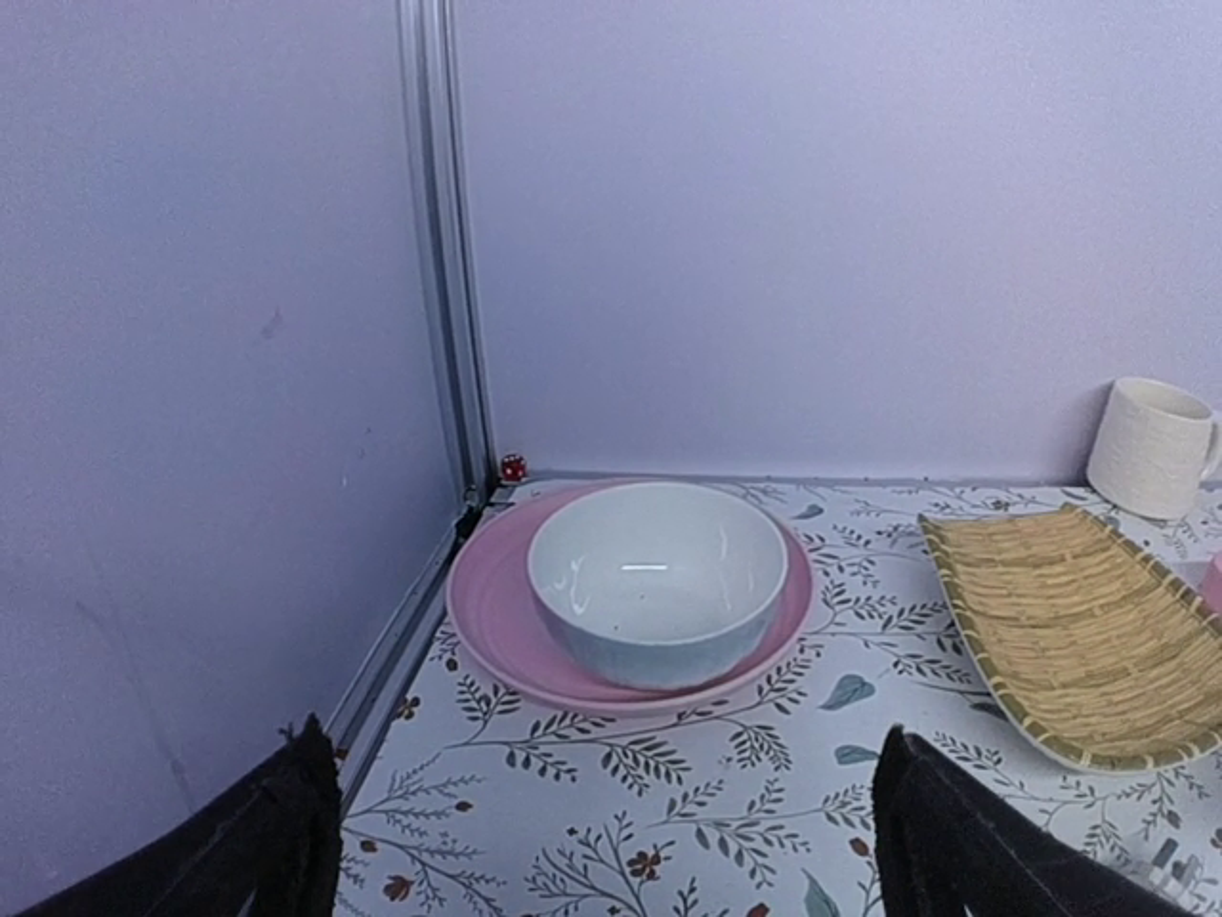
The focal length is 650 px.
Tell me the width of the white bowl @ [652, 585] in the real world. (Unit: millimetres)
109 mm
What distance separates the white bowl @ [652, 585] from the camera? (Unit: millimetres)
322 mm
